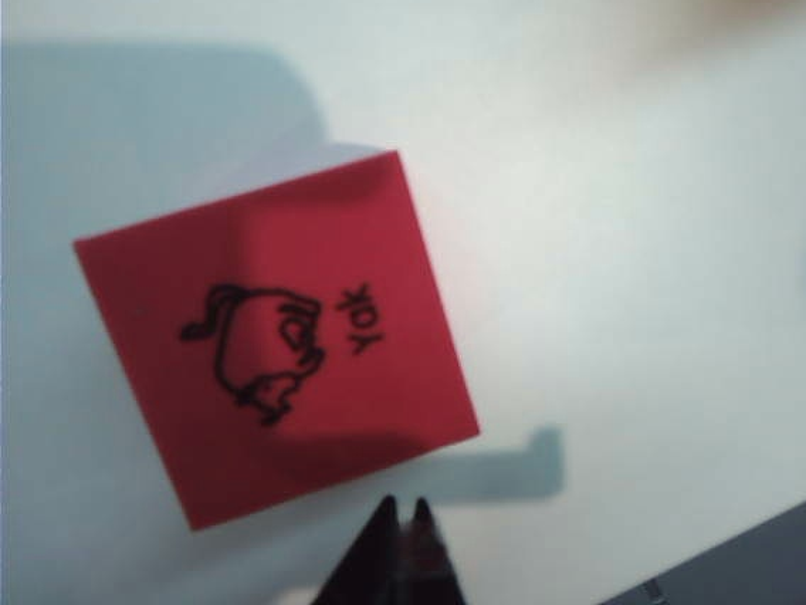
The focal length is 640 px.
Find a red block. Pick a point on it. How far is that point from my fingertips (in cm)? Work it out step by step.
Where the fingertips would meet: pixel (403, 524), depth ≈ 9.5 cm
Red block: pixel (273, 314), depth ≈ 9.9 cm
Forward = object depth − fingertip depth = 9.9 − 9.5 = 0.4 cm
Right of the fingertips ≈ -2.1 cm
Down from the fingertips ≈ -3.0 cm
Straight-line distance = √(forward² + right² + down²) = √(0.4² + (-2.1)² + (-3.0)²) = 3.7 cm
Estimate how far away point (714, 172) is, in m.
0.16
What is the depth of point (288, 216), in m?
0.10
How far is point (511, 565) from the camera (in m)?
0.17
